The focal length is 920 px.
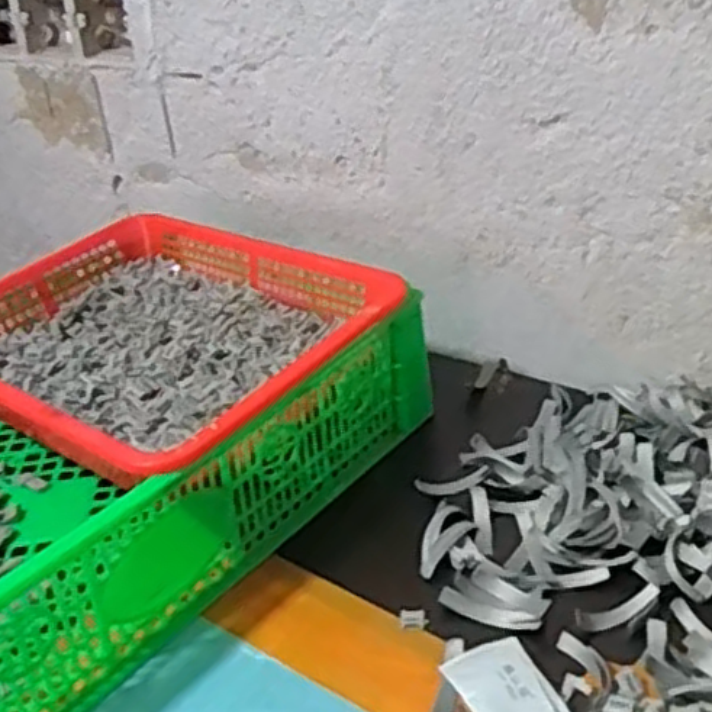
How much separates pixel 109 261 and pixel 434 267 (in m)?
0.26

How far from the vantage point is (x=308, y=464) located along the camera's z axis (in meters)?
0.59

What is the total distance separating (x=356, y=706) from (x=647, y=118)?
378 millimetres

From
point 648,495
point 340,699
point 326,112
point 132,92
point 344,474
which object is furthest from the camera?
point 132,92

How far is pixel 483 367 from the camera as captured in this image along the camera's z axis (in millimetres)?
719

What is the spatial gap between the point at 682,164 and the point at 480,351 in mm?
229

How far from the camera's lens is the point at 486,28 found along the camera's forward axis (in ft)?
1.96

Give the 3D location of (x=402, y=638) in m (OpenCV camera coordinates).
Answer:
(0.025, 0.146, 0.501)

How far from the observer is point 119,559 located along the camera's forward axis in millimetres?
485

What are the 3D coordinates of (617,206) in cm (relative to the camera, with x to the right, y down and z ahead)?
(17.4, -10.0, 60.4)

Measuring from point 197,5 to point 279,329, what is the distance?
0.962 ft

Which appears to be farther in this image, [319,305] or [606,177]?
[319,305]

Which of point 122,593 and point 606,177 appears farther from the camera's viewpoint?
point 606,177

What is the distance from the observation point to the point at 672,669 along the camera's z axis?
0.46 meters

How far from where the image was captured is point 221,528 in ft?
1.78

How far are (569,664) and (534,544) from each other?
0.08 meters

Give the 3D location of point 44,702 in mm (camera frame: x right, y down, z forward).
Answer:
(-152, 167, 476)

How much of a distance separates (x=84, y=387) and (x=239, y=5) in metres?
0.32

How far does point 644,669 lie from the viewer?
462 mm

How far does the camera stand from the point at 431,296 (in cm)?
74.0

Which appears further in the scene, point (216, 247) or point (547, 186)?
point (216, 247)

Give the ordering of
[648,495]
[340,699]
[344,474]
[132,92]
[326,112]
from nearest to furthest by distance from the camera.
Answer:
[340,699], [648,495], [344,474], [326,112], [132,92]

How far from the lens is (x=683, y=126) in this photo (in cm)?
55.1
